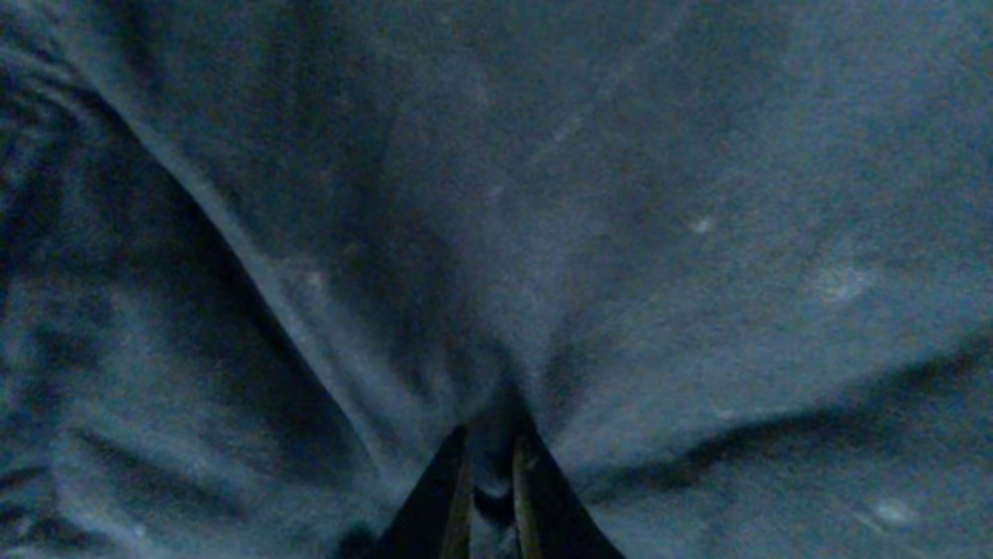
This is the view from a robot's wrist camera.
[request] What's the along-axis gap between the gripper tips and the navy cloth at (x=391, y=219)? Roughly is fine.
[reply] approx. 12 mm
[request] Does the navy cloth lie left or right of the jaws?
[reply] left
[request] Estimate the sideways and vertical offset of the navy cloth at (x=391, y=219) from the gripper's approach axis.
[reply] 17 mm to the left / 43 mm up
